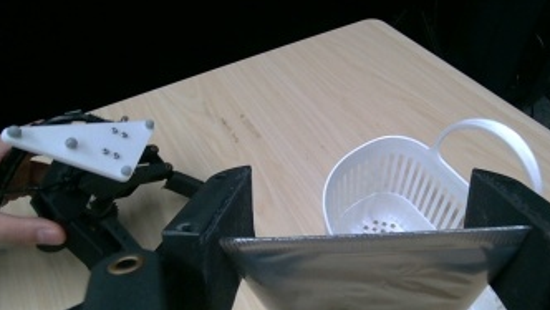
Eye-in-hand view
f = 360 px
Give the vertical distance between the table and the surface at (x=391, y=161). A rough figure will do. 8 centimeters.
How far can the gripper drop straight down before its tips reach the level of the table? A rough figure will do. 22 centimeters.
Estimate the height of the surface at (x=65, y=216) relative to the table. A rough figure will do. 9 centimeters.
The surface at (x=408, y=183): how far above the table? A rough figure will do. 5 centimeters.
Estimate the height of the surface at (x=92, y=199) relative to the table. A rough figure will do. 8 centimeters.
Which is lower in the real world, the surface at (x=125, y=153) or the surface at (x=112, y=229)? The surface at (x=112, y=229).
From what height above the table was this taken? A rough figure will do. 31 centimeters.
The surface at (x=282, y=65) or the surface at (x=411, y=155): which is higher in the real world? The surface at (x=411, y=155).
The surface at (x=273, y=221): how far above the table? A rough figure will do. 0 centimeters.
